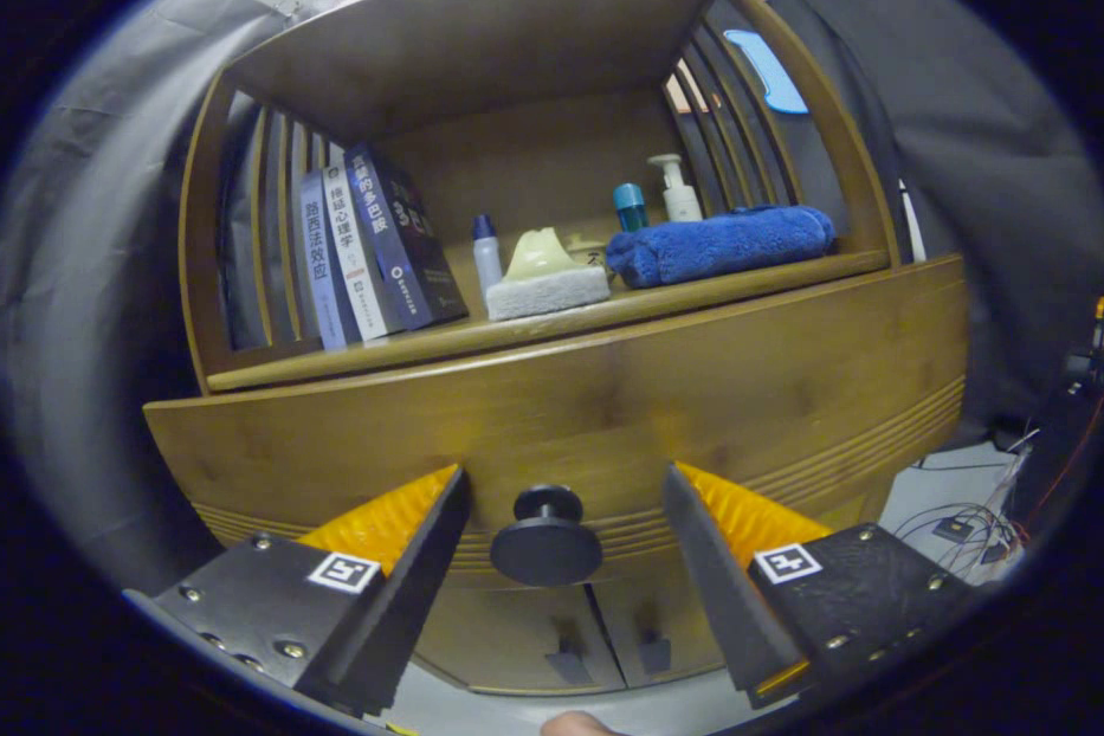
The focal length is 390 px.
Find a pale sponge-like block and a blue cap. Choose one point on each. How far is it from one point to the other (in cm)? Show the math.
Pale sponge-like block: at (563, 290), depth ≈ 20.5 cm
Blue cap: at (627, 195), depth ≈ 45.2 cm
Gap across the image ≈ 18.3 cm
Depth gap = 45.2 - 20.5 = 24.7 cm
Total distance = √(gap across the image² + depth gap²) = √(18.3² + 24.7²) = 30.7 cm
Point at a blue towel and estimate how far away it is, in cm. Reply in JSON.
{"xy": [759, 237], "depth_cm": 25.4}
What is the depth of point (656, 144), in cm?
54.5
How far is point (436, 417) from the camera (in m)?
0.153
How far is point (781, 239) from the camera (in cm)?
25.2
